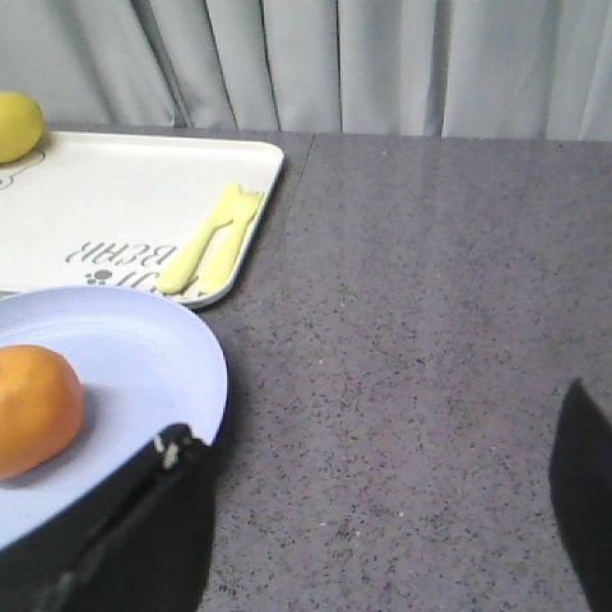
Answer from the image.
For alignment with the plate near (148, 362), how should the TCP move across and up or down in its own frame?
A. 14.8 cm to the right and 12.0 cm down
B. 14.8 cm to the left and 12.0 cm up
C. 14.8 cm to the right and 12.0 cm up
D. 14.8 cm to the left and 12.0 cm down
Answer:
D
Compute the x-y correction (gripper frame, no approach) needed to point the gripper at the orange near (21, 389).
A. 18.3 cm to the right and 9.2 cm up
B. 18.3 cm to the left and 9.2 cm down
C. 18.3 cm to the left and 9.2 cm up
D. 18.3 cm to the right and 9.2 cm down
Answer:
B
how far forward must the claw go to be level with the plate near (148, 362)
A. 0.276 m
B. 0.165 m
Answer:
A
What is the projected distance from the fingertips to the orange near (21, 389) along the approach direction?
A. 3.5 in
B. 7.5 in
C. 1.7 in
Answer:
B
